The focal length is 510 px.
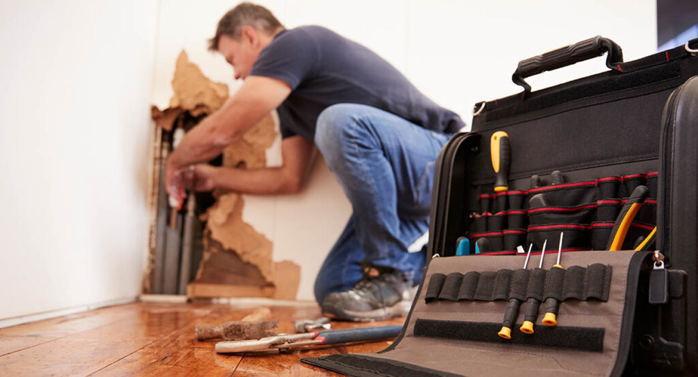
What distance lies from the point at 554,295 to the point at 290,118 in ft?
5.33

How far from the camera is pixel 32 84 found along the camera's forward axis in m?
1.38

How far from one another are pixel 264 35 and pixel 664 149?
184cm

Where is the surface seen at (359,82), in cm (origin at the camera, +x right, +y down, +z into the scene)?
(4, -43, 206)

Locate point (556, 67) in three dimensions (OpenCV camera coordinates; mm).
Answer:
(439, -257, 1072)

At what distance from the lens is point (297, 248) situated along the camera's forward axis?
94.8 inches

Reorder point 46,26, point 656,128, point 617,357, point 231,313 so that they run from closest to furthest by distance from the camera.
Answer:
point 617,357
point 656,128
point 46,26
point 231,313

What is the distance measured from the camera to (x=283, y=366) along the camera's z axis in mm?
915

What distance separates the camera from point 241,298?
239 cm

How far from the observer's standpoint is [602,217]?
92 cm

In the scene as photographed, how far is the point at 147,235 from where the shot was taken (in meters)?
2.43

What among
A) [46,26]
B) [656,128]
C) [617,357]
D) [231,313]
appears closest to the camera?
[617,357]

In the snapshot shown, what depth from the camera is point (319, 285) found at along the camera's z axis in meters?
2.13

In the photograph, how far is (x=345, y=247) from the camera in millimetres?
2195

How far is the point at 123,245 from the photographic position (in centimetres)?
216

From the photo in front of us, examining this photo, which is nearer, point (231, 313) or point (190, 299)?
point (231, 313)

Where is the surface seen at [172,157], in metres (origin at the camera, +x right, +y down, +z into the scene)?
(-0.80, -0.14, 2.28)

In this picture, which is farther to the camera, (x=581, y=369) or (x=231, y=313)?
(x=231, y=313)

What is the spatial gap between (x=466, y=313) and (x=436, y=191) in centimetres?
33

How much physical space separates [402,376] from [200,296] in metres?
1.82

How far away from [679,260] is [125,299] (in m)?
2.12

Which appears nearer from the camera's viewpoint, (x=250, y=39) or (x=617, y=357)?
(x=617, y=357)

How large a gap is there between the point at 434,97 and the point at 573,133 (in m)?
1.36
